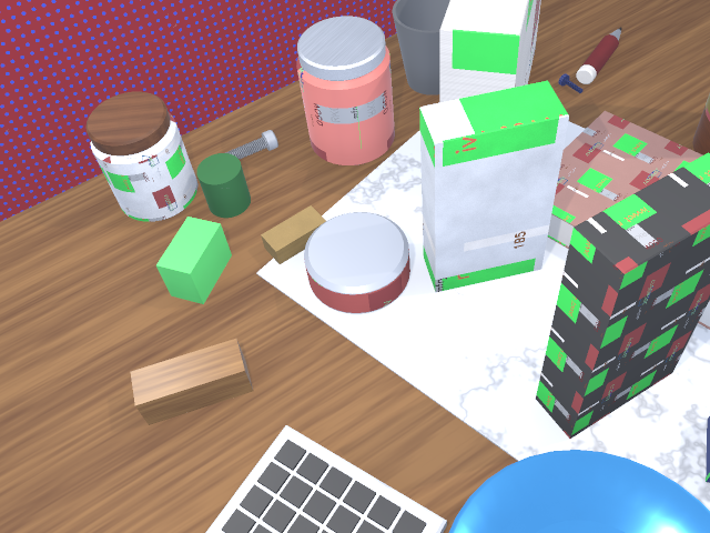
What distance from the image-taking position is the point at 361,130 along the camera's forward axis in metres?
0.650

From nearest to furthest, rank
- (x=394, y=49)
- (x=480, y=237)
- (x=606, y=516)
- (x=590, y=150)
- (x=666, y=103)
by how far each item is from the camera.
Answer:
1. (x=606, y=516)
2. (x=480, y=237)
3. (x=590, y=150)
4. (x=666, y=103)
5. (x=394, y=49)

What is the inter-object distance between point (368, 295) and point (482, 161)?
14.2cm

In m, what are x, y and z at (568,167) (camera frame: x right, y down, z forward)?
(0.183, -0.085, 0.620)

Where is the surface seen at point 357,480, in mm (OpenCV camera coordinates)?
(2, 143, 484)

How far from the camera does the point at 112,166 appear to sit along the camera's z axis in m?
0.609

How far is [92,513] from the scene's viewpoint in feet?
1.645

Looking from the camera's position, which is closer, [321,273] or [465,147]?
[465,147]

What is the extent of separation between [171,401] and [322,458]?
4.70 inches

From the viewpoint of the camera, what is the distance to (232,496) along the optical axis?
48.7 centimetres

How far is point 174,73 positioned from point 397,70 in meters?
0.324

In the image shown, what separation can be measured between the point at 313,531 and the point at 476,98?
0.302 m

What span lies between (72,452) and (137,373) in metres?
0.075

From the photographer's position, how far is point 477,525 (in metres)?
0.454

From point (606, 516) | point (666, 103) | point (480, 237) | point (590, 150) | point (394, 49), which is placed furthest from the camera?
point (394, 49)

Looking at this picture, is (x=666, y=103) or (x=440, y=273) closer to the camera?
(x=440, y=273)

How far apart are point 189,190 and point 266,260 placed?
0.345ft

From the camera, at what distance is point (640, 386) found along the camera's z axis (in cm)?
50.5

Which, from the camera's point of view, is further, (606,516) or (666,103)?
(666,103)

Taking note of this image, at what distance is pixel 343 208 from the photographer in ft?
2.149

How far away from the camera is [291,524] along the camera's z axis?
47.0 cm

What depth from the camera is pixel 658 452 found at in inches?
19.28

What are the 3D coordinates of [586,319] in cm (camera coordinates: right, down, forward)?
(13.0, 3.0, 40.6)
